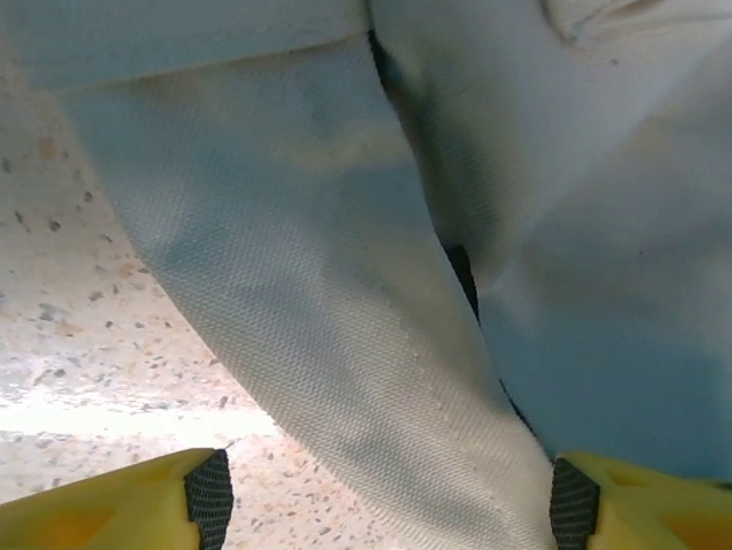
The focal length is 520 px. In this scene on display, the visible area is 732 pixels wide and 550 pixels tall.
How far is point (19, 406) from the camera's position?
0.412 ft

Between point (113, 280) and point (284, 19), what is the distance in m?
0.075

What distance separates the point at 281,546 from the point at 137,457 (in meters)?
0.070

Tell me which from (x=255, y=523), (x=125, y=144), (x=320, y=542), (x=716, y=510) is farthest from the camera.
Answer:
(x=320, y=542)

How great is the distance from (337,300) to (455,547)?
6.4 cm

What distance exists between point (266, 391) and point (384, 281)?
32 millimetres

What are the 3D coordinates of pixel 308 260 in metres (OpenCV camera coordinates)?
(-0.011, -0.003, 0.098)

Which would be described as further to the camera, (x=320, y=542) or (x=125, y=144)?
(x=320, y=542)

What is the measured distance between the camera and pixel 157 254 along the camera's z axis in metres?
0.095

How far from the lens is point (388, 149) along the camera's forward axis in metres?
0.103

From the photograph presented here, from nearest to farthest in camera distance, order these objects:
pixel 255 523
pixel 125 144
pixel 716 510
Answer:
pixel 716 510 < pixel 125 144 < pixel 255 523

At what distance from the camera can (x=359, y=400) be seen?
0.104m

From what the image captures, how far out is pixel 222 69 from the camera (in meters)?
0.093

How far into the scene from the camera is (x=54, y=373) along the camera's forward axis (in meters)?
0.128

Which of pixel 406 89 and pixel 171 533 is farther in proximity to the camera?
pixel 406 89

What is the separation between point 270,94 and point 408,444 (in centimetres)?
7.3

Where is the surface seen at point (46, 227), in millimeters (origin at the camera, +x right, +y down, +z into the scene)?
(-71, -10, 117)

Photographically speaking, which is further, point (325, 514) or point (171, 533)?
point (325, 514)

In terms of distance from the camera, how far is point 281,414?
10.5 centimetres

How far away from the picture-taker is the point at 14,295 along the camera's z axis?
0.387ft

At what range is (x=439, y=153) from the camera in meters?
0.114

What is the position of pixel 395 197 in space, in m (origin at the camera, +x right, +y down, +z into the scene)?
(0.006, -0.015, 0.104)
